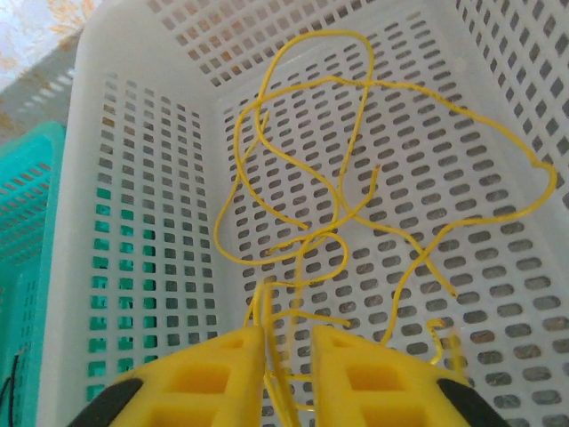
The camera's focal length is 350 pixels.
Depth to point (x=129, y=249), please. 20.1 cm
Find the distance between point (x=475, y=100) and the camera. 20.1 cm
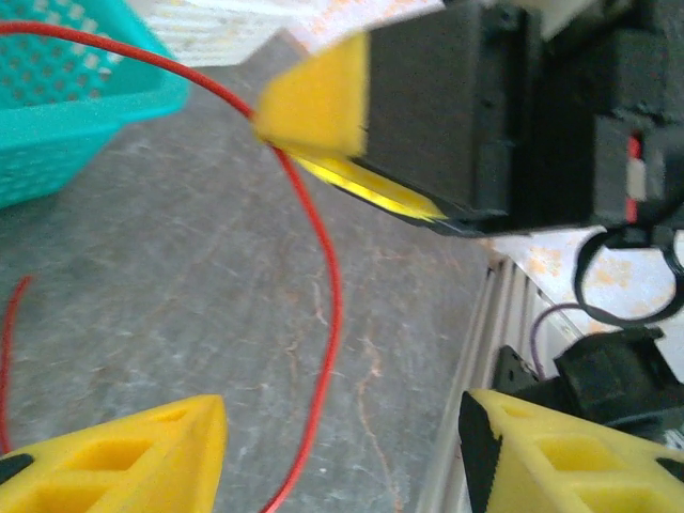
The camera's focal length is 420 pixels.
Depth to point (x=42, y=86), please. 24.6 cm
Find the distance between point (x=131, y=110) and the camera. 18.5 cm
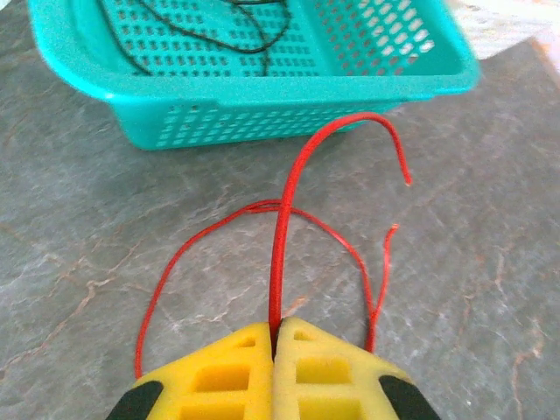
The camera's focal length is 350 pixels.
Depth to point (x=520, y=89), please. 47.1 cm
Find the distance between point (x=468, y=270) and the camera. 30.8 cm
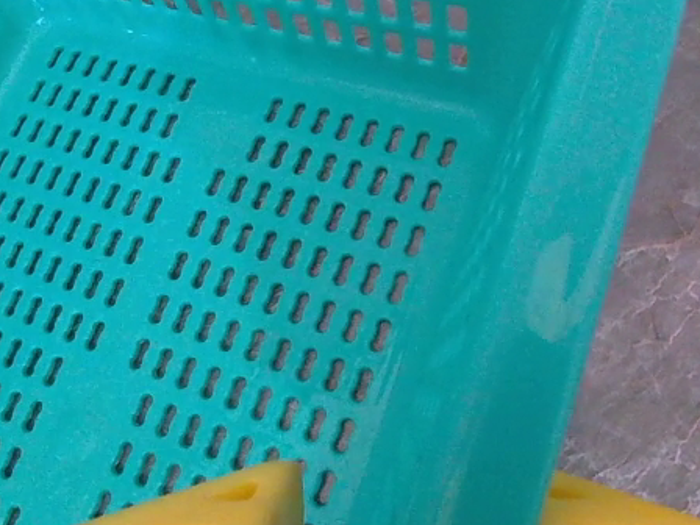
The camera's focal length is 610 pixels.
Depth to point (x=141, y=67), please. 21.9 cm
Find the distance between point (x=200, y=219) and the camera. 20.2 cm
